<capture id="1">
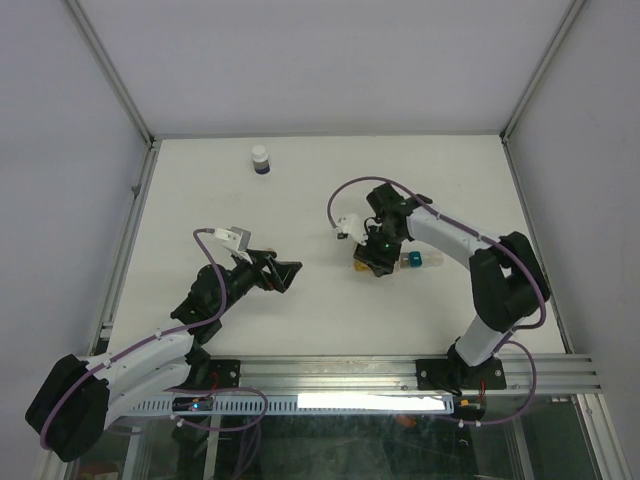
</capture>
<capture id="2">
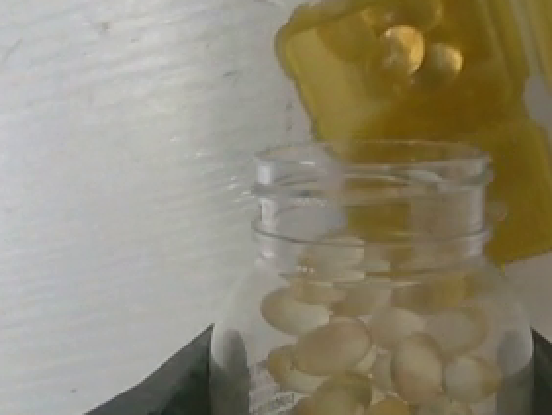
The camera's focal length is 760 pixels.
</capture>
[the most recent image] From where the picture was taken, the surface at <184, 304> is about 19.3 cm away.
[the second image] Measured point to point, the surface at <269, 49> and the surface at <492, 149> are 5.2 cm apart.
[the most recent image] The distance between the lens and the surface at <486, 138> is 13.5 cm.
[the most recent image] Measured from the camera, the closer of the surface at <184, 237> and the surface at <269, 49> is the surface at <269, 49>.
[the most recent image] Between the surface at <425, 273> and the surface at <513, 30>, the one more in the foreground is the surface at <425, 273>.
